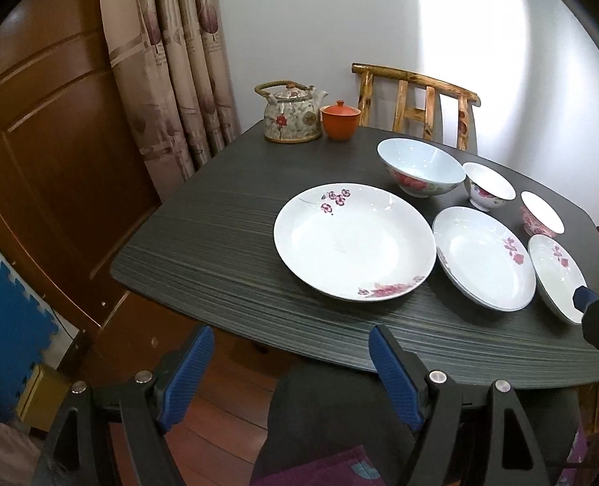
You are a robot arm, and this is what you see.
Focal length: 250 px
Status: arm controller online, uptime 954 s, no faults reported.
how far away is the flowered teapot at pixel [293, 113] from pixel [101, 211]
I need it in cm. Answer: 72.9 cm.
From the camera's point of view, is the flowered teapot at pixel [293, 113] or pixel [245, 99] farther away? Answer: Pixel [245, 99].
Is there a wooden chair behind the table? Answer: Yes, a wooden chair is behind the far side of the table.
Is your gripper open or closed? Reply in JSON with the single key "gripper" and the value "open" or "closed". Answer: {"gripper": "open"}
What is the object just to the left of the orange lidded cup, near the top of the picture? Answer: It is a teapot with a flower design and an arched handle.
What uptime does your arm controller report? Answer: 954 s
